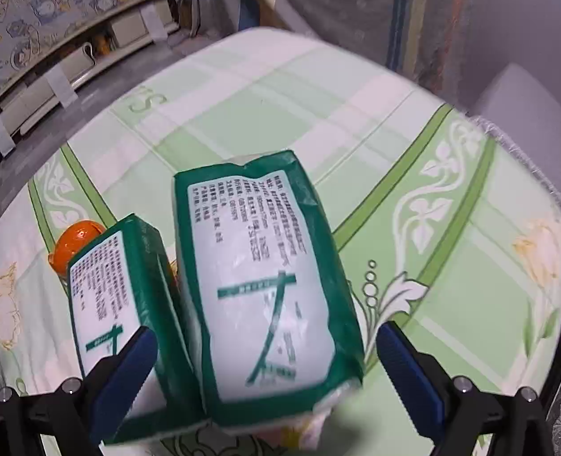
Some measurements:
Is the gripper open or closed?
The gripper is open.
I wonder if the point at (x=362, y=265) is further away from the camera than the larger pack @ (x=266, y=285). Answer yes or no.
yes
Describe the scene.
Two green and white packs with printed text lie on a pale tablecloth with green stripes and floral patterns. A small orange object is partly hidden behind the pack on the left. Dark gripper fingers with blue parts reach in from the bottom of the view.
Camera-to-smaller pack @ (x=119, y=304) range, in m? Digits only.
0.139
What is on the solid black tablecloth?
The tablecloth isn't black; it's pale with green stripes and floral patterns.
